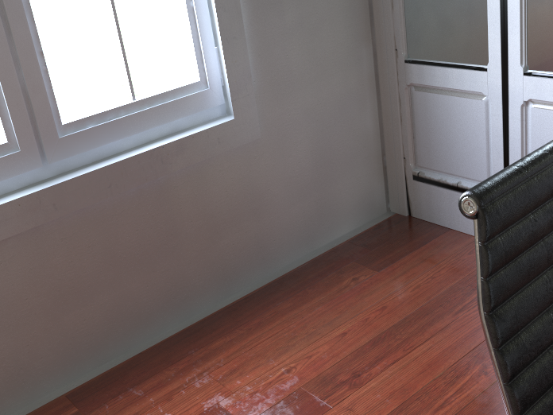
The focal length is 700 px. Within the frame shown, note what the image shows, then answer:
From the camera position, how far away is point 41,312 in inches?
91.4

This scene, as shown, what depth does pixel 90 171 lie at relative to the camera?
7.59ft

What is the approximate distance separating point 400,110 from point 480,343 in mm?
1123

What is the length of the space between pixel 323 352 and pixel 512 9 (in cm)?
135

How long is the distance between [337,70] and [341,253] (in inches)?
30.2

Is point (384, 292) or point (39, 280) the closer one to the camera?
point (39, 280)

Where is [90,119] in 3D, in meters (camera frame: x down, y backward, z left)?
(-0.30, -2.35, 0.62)

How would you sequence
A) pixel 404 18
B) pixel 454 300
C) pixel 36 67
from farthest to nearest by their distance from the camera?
pixel 404 18, pixel 454 300, pixel 36 67

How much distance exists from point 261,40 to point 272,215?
71 cm

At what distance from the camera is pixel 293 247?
9.81 feet

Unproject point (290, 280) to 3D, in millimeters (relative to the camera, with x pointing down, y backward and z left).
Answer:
(293, -2851, -56)

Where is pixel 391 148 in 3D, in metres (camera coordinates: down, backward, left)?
(-0.26, -3.14, -0.51)

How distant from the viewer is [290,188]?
2.90 m

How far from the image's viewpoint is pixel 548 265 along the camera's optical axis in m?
1.07

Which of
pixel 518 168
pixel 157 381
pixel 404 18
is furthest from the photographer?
pixel 404 18

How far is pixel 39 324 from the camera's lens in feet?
7.63

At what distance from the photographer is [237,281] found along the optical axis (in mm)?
2835

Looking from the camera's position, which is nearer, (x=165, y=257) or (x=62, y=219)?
(x=62, y=219)

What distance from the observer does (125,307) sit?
2526mm

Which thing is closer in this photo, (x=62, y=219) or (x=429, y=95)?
(x=62, y=219)

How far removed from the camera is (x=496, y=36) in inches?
99.5

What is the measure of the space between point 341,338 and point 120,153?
1.00 m

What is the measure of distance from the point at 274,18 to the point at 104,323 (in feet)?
4.20
